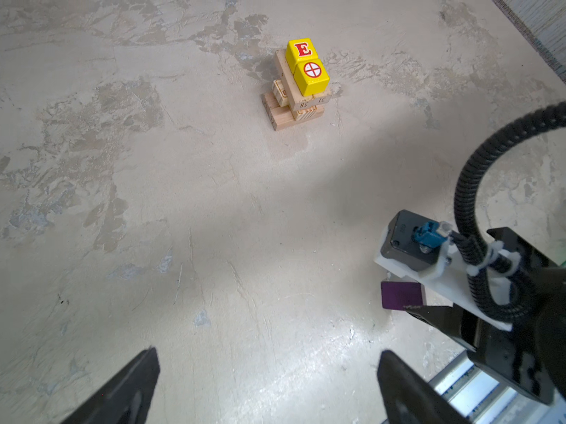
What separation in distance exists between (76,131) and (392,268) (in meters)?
0.38

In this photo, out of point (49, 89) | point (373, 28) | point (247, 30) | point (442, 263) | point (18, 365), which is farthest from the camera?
point (373, 28)

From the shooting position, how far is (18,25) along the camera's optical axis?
296 mm

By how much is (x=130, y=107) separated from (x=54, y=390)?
0.981ft

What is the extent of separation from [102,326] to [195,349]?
9.6 centimetres

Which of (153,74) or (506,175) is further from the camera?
(506,175)

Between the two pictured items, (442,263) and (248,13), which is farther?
(248,13)

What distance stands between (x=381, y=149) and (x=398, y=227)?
0.21 meters

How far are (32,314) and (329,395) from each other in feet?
1.02

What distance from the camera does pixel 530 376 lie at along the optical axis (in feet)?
0.59

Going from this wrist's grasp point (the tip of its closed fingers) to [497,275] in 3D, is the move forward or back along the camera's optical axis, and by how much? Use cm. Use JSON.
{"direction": "forward", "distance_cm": 7.3}

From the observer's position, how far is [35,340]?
0.22m

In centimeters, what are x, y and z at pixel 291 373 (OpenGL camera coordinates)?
(0.8, -16.0, -25.9)

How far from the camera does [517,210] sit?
0.37 metres

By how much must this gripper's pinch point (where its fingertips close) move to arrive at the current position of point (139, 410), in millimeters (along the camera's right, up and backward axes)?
(-37, -9, 23)

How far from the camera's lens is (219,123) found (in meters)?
0.32

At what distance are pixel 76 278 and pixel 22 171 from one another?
0.453 feet

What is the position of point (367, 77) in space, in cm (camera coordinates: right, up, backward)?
(13.4, 20.2, -38.5)

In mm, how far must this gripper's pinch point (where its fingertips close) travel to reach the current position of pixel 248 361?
190

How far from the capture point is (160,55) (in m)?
0.33

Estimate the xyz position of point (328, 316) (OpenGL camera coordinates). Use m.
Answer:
(0.050, -0.111, -0.281)

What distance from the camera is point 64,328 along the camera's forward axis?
8.98 inches

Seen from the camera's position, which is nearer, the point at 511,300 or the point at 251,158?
the point at 511,300

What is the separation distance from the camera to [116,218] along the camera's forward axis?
0.26m

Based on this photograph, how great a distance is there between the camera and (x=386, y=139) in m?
0.36

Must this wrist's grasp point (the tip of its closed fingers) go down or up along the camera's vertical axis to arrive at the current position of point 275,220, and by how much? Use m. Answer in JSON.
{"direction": "up", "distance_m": 0.039}

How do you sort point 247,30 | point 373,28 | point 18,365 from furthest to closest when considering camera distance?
point 373,28, point 247,30, point 18,365
